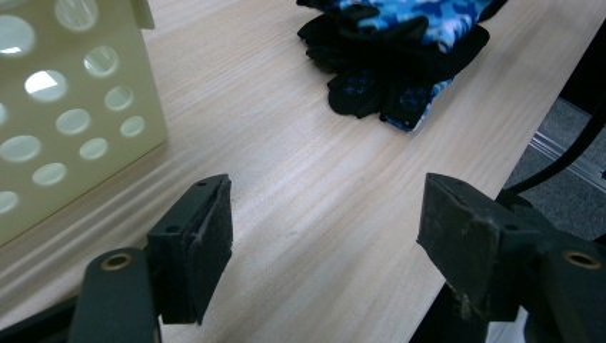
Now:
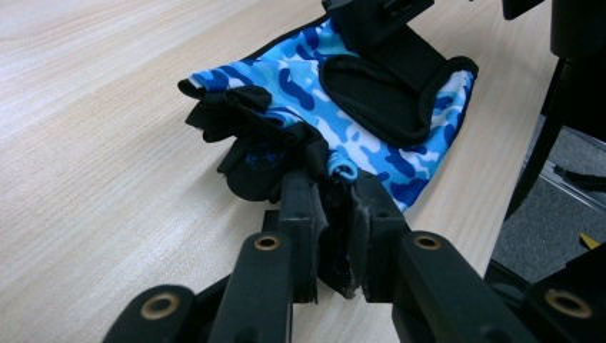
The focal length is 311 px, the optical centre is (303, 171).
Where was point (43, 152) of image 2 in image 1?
[209, 33]
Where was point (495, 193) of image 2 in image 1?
[537, 100]
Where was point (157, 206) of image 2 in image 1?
[286, 72]
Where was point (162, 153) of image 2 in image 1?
[285, 43]
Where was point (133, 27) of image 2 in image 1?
out of view
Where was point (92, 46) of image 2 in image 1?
out of view
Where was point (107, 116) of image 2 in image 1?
[247, 18]
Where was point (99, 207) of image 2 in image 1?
[248, 68]
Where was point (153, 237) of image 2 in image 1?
[285, 89]
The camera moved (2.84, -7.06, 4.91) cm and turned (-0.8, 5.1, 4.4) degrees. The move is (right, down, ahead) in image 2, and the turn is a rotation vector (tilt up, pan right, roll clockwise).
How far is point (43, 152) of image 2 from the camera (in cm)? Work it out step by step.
Same point in image 1: (209, 33)
Lens distortion: small
With the camera's turn undone = (209, 33) rotated by (0.8, -5.1, -4.4) degrees = (166, 32)
Shift in x = 166 - 43 = 123 px
Pixels from centre = 166 - 303 = -137 px
Depth = (focal length * move right - pixels from centre * move ahead) / shift = (311 * 2.84 - (-137) * 4.91) / 123 = (883.24 - (-672.67)) / 123 = 1555.91 / 123 = 12.6 cm
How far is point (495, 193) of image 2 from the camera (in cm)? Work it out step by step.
Same point in image 1: (537, 100)
Lens distortion: small
With the camera's turn undone = (537, 100) rotated by (0.8, -5.1, -4.4) degrees = (491, 84)
Shift in y = 84 - 193 = -109 px
Pixels from centre = 84 - 171 = -87 px
Depth = (focal length * move down - pixels from centre * move ahead) / shift = (311 * (-7.06) - (-87) * 4.91) / (-109) = (-2195.66 - (-427.17)) / (-109) = -1768.49 / (-109) = 16.2 cm
